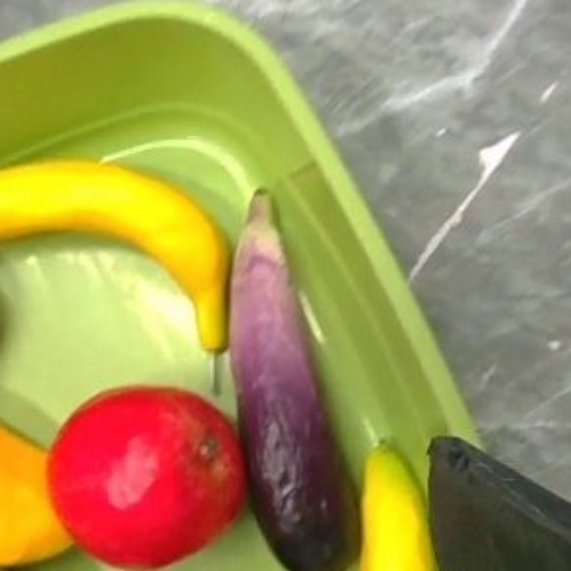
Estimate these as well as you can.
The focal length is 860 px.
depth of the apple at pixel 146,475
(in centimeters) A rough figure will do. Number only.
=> 33
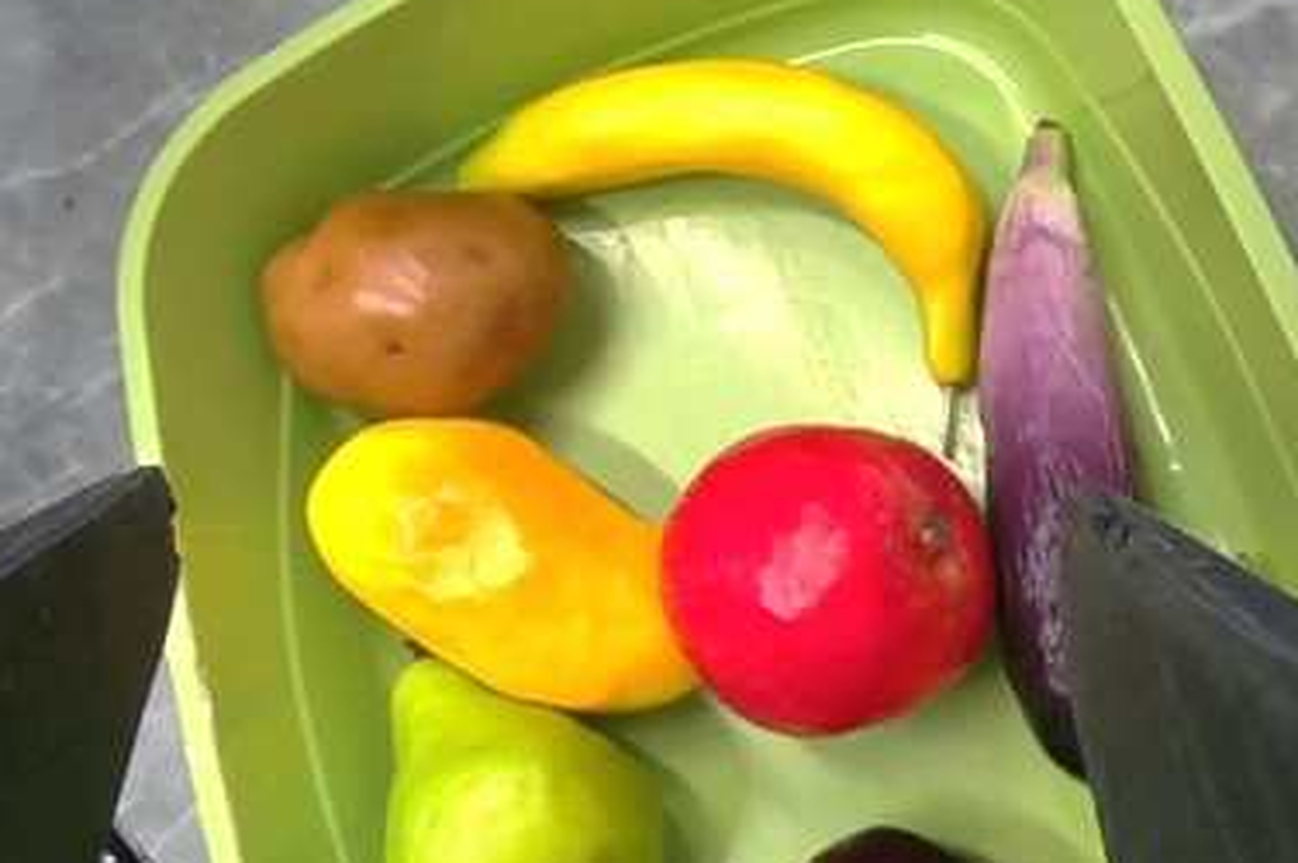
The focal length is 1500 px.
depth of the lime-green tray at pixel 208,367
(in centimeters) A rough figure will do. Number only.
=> 42
